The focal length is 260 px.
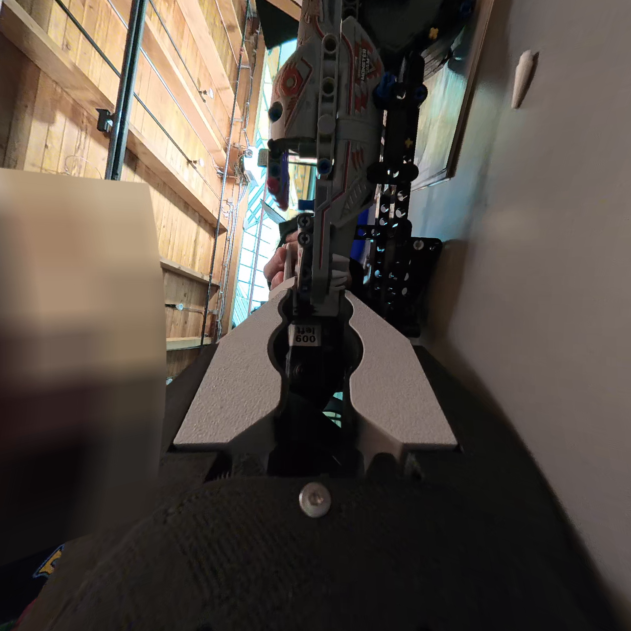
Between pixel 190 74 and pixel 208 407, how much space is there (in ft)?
19.941

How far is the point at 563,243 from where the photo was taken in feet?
0.200

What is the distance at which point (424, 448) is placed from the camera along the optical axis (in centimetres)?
6.3

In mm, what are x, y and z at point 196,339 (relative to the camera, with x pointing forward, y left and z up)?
(4976, 2233, -460)

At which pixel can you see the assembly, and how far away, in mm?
[327, 112], 117 mm

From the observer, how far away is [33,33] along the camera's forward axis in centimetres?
196.2

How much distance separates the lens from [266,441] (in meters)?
0.072

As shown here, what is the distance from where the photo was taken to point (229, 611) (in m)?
0.038

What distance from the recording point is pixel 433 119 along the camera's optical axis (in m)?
0.168

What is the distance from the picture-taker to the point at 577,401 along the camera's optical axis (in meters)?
0.053

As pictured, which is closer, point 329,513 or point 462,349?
point 329,513

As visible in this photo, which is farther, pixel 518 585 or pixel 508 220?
pixel 508 220

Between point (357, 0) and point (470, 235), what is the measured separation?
0.380 ft

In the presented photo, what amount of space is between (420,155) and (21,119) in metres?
3.512

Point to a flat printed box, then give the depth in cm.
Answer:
[440,119], 15.5 cm

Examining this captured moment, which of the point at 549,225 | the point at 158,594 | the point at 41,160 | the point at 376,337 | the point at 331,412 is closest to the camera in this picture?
the point at 158,594

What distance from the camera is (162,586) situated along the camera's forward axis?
40 millimetres

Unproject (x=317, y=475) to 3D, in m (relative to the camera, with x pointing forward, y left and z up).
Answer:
(0.231, -0.002, -0.140)

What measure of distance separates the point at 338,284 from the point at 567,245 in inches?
3.60
